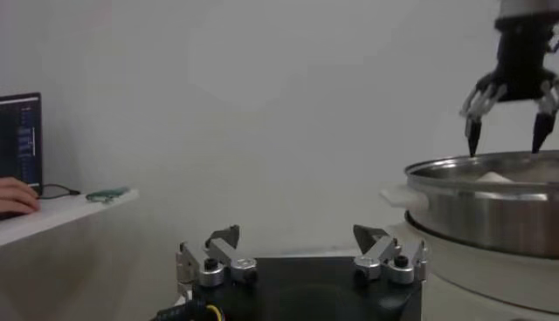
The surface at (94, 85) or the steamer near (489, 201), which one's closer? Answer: The steamer near (489, 201)
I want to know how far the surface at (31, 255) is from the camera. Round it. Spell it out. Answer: Eighty centimetres
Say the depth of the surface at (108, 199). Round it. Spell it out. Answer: Fifty-three centimetres
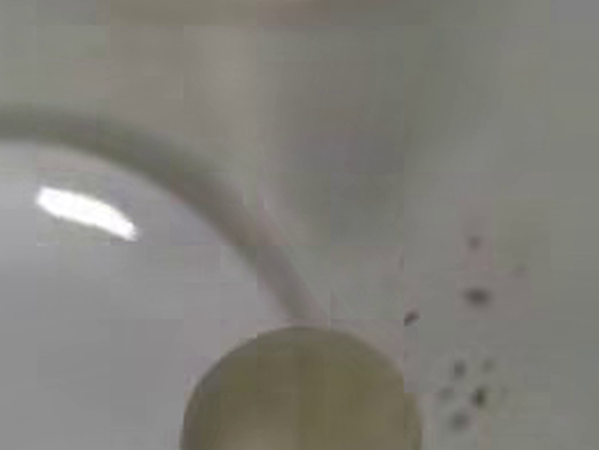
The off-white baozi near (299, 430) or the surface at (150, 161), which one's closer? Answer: The off-white baozi near (299, 430)
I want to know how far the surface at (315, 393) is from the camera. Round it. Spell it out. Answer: Twenty-two centimetres
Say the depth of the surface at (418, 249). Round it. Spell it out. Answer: Forty-three centimetres
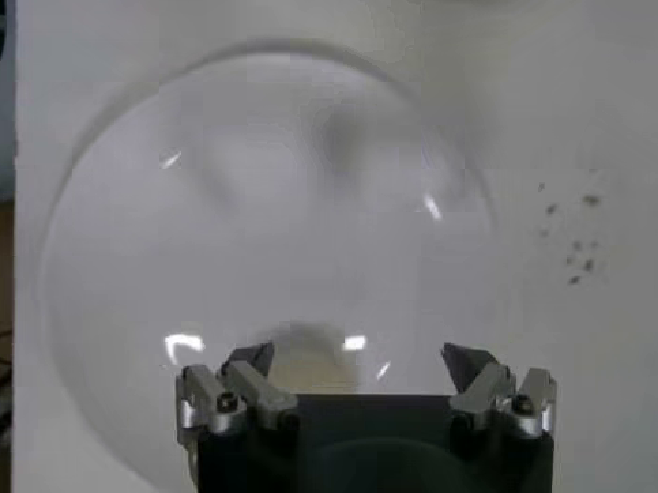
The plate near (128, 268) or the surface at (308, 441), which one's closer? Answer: The surface at (308, 441)
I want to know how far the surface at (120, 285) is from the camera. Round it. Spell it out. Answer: Thirty-one centimetres
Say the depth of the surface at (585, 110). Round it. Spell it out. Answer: Thirty-eight centimetres
